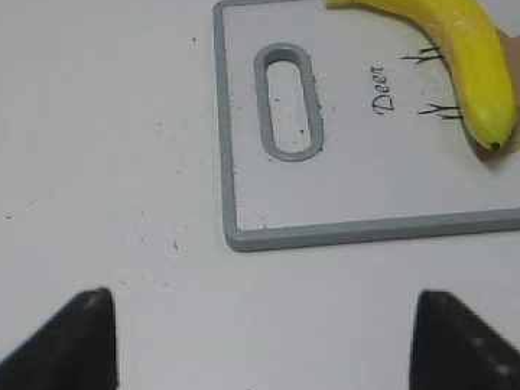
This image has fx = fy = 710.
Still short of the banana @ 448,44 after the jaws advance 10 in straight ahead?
yep
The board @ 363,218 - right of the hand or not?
yep
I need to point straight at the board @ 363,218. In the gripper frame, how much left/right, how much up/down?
Go 6.2 cm to the right and 10.6 cm down.
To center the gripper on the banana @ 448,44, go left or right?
Hmm, right.
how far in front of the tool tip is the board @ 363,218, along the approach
The board @ 363,218: 27.1 cm.
